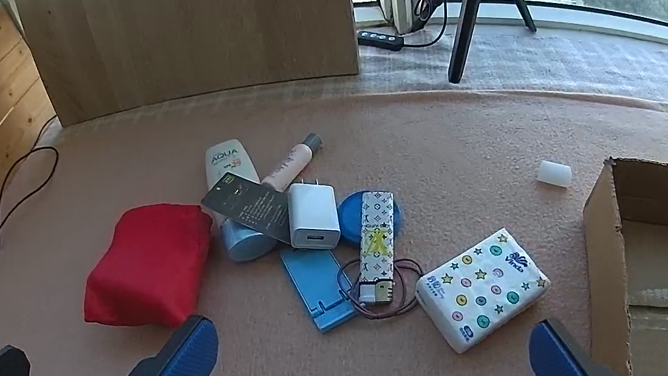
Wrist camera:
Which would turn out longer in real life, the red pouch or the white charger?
red pouch
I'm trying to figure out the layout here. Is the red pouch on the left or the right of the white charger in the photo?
left
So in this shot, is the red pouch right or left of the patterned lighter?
left
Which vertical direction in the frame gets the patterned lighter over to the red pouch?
down
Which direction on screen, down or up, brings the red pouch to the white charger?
up
